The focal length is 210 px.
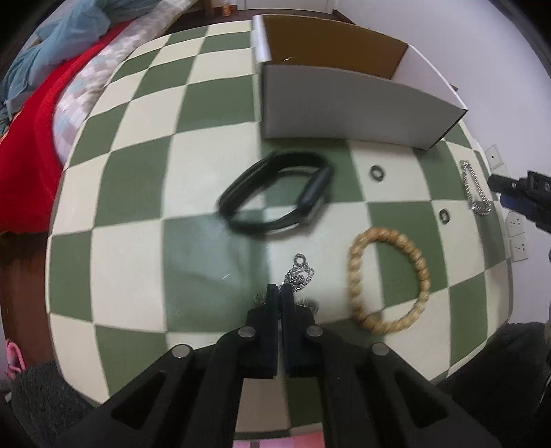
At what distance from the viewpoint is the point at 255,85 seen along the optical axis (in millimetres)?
178

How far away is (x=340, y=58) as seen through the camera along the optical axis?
0.570 ft

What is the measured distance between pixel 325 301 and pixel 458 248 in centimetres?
14.6

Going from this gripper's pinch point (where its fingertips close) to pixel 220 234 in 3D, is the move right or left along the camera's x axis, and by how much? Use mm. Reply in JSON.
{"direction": "left", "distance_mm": 37}

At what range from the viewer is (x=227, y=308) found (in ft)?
0.413

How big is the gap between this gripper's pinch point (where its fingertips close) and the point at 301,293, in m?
0.016

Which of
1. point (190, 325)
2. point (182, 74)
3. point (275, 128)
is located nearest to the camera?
point (190, 325)

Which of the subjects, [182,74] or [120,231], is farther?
[182,74]

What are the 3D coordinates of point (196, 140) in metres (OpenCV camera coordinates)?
(-0.068, -0.078, 0.156)

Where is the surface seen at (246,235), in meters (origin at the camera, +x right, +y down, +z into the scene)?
(-0.020, 0.001, 0.139)

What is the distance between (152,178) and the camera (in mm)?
145

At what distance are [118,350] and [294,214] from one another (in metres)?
0.166

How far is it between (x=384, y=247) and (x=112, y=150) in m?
0.261

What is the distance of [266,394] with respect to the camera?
0.112 m

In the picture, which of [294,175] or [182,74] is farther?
[182,74]

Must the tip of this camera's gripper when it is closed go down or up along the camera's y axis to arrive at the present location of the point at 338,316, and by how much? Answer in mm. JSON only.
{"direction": "down", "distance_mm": 20}

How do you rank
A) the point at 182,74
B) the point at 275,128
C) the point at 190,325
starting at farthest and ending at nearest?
the point at 182,74 → the point at 275,128 → the point at 190,325

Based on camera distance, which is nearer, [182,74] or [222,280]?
[222,280]

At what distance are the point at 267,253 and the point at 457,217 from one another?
0.192 metres

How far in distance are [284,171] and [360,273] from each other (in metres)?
0.092

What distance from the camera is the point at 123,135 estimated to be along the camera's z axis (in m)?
0.156

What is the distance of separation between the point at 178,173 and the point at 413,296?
20.6 centimetres

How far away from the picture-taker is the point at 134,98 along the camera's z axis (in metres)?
0.171

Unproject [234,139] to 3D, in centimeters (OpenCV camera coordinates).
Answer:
(-3.5, -7.7, 15.8)

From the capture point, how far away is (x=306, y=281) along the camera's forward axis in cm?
13.4

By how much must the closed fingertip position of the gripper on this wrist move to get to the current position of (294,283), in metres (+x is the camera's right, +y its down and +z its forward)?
(0.012, -0.003, 0.002)

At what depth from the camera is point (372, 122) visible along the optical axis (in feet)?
0.464
